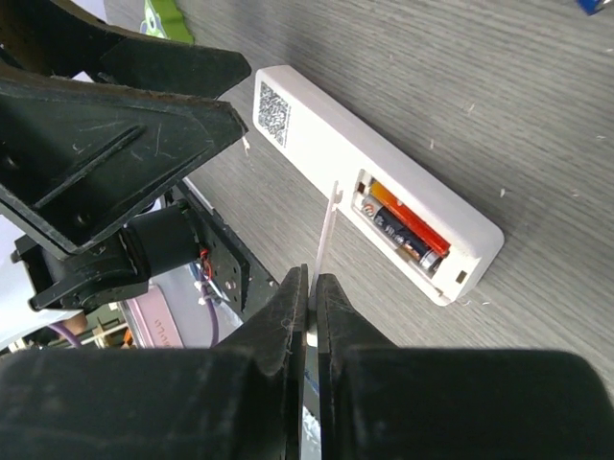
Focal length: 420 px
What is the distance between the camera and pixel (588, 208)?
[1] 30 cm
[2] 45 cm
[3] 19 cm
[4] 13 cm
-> 4
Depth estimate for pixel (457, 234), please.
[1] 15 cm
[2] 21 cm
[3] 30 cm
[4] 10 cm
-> 1
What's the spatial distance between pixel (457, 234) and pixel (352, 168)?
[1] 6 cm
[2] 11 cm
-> 1
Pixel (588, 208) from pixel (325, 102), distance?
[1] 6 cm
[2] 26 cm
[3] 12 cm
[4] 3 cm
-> 3
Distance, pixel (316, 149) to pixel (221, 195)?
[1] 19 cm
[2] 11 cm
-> 1
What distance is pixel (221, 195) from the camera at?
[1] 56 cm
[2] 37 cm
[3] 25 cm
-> 2
